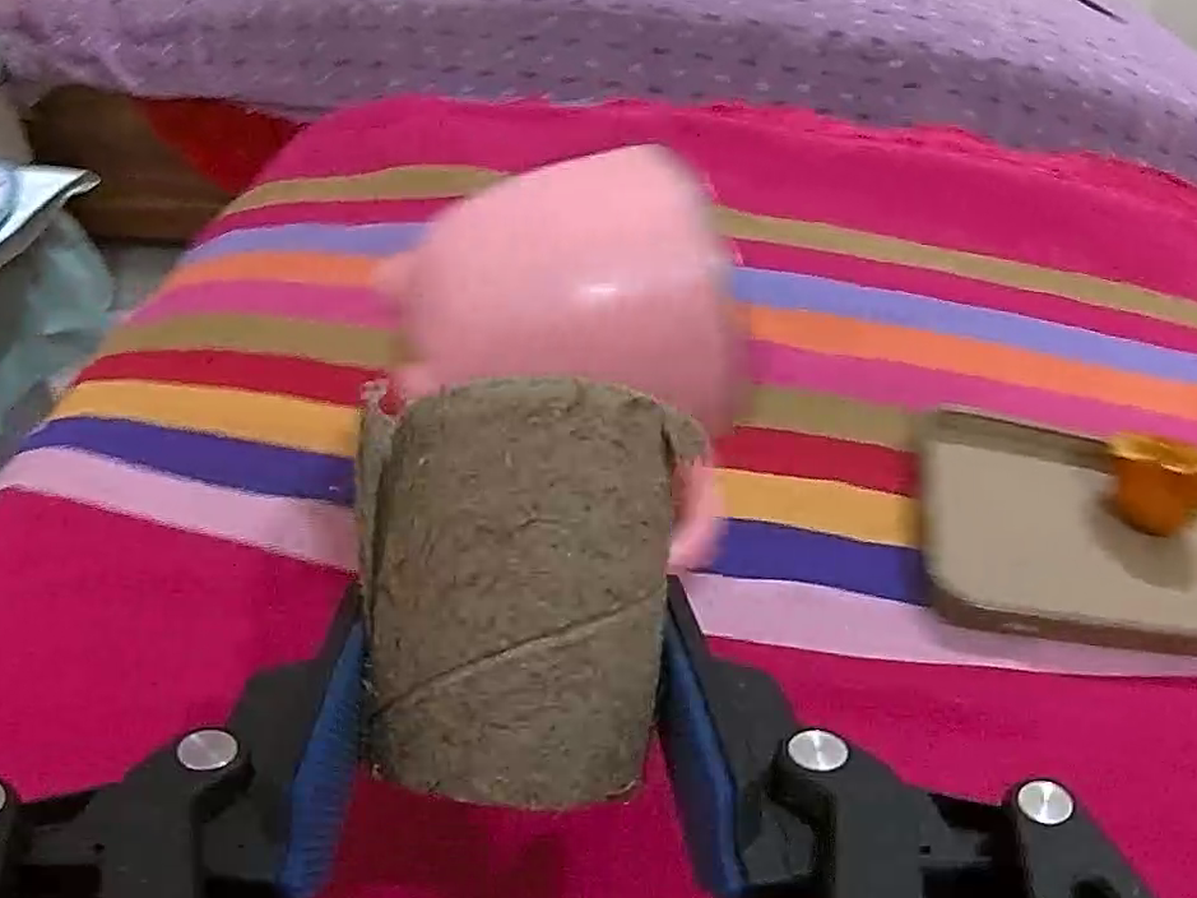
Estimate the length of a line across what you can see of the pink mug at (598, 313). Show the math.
Actual span ≈ 8.0 cm
Endpoints: (440, 213), (738, 402)
Apparent span = √((738 - 440)² + (402 - 213)²) = 353 px
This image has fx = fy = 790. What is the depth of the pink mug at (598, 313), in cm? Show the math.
Depth = focal length · actual span / apparent span = 790 · 8.0 / 353 = 17.9 cm
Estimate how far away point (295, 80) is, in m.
0.961
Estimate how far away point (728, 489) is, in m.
0.199
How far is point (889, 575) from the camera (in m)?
0.176
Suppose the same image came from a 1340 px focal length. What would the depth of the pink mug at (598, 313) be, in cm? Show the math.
Depth = focal length · actual span / apparent span = 1340 · 8.0 / 353 = 30.4 cm
